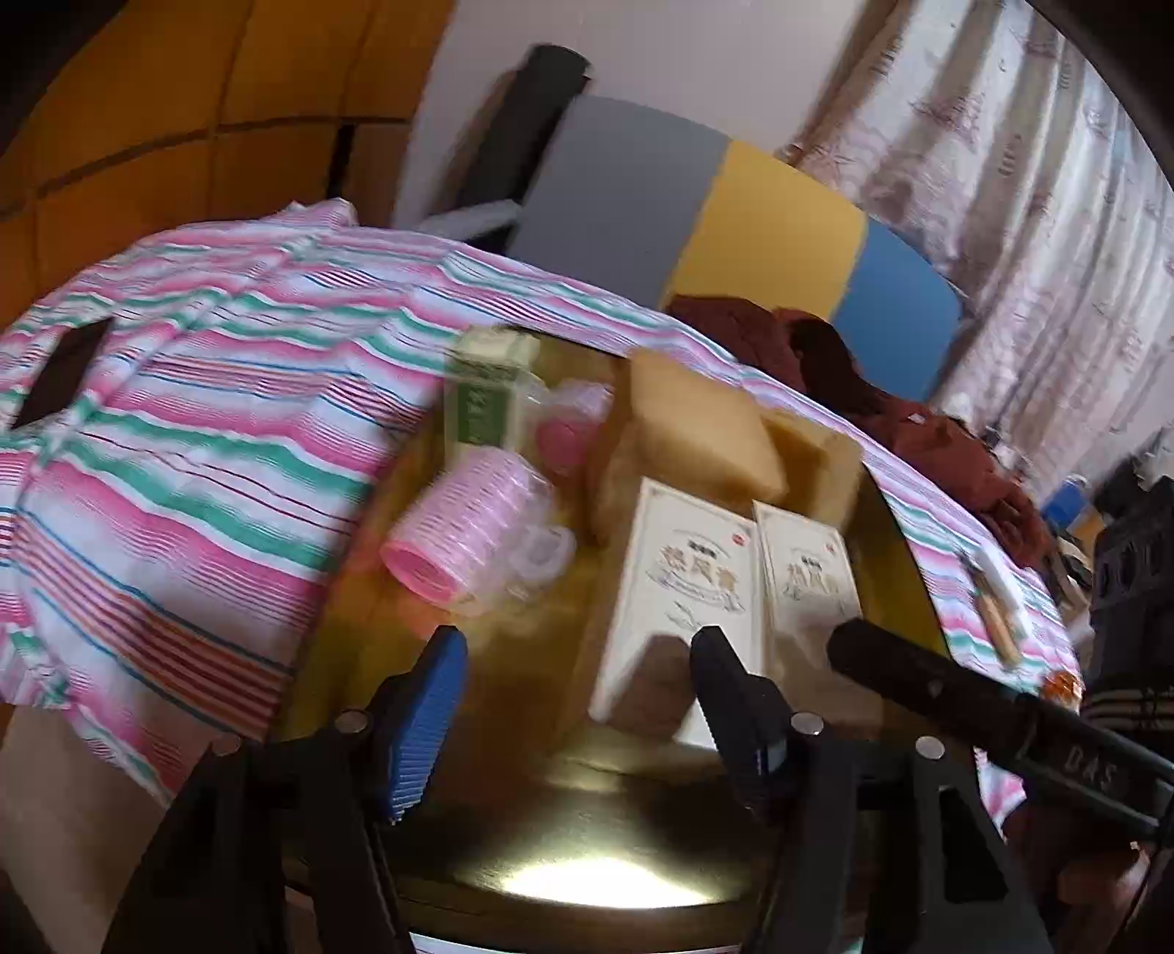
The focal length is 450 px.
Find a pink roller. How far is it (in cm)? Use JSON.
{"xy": [442, 544], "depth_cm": 14.9}
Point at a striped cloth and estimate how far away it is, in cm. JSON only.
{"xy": [242, 445], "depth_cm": 18.3}
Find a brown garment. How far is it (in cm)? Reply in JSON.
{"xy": [797, 349], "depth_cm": 69.2}
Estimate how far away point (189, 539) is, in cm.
14.0
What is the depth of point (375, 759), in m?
0.065
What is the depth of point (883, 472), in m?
0.439
